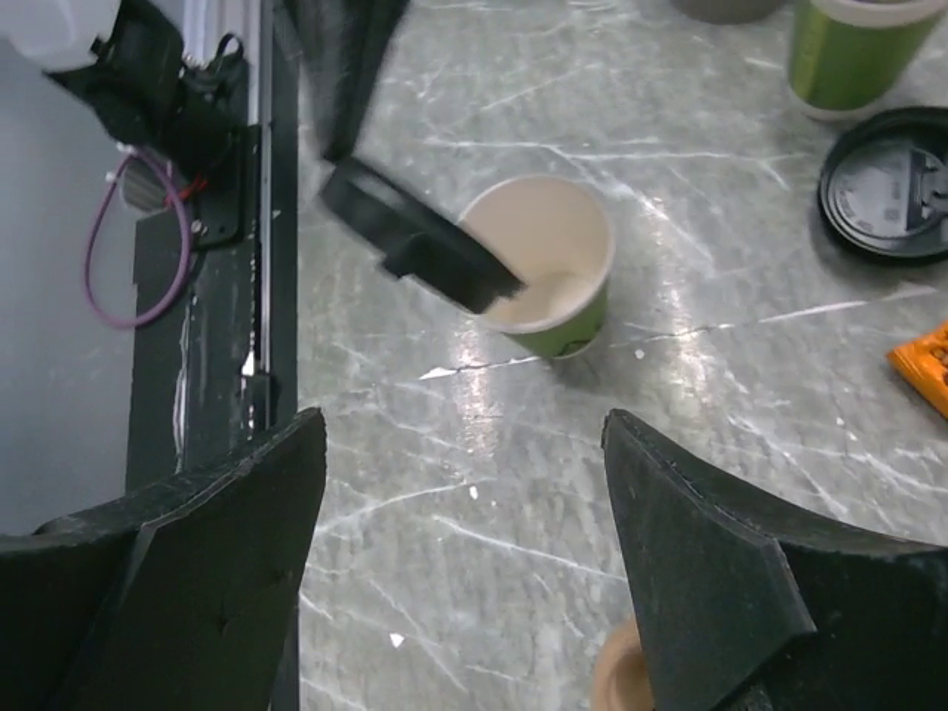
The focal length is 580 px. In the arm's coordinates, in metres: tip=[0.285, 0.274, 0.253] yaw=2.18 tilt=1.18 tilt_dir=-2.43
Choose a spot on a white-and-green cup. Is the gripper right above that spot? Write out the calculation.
White-and-green cup: pixel (541, 222)
Spot straight below the gripper: (576, 487)
Error right in the image: about -0.003 m
Error up in the image: about 0.142 m
Image right, in the arm's axes = (cos(yaw), sin(yaw)) = (cos(2.18), sin(2.18)) = (-0.572, 0.820)
Image up, in the arm's axes = (-sin(yaw), cos(yaw)) = (-0.820, -0.572)
Move = error right * image right + error up * image up = -0.003 * (-0.572, 0.820) + 0.142 * (-0.820, -0.572) = (-0.115, -0.084) m
New position = tip + move = (0.285, 0.274) + (-0.115, -0.084) = (0.170, 0.190) m
Length of the move = sqrt((-0.115)^2 + (-0.084)^2) = 0.142 m
Lined up (within 0.02 m)? 0.142 >= 0.02, so no
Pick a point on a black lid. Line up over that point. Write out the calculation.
Black lid: pixel (883, 181)
Spot straight below the gripper: (576, 487)
Error right in the image: about 0.194 m
Error up in the image: about 0.171 m
Image right, in the arm's axes = (cos(yaw), sin(yaw)) = (cos(2.18), sin(2.18)) = (-0.572, 0.820)
Image up, in the arm's axes = (-sin(yaw), cos(yaw)) = (-0.820, -0.572)
Move = error right * image right + error up * image up = 0.194 * (-0.572, 0.820) + 0.171 * (-0.820, -0.572) = (-0.251, 0.061) m
New position = tip + move = (0.285, 0.274) + (-0.251, 0.061) = (0.034, 0.335) m
Length of the move = sqrt((-0.251)^2 + 0.061^2) = 0.258 m
Lined up before the move (within 0.02 m)? 0.258 >= 0.02, so no
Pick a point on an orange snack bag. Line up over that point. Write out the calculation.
Orange snack bag: pixel (920, 359)
Spot straight below the gripper: (576, 487)
Error right in the image: about 0.197 m
Error up in the image: about 0.064 m
Image right, in the arm's axes = (cos(yaw), sin(yaw)) = (cos(2.18), sin(2.18)) = (-0.572, 0.820)
Image up, in the arm's axes = (-sin(yaw), cos(yaw)) = (-0.820, -0.572)
Move = error right * image right + error up * image up = 0.197 * (-0.572, 0.820) + 0.064 * (-0.820, -0.572) = (-0.165, 0.125) m
New position = tip + move = (0.285, 0.274) + (-0.165, 0.125) = (0.120, 0.399) m
Length of the move = sqrt((-0.165)^2 + 0.125^2) = 0.207 m
Lined up before the move (within 0.02 m)? 0.207 >= 0.02, so no
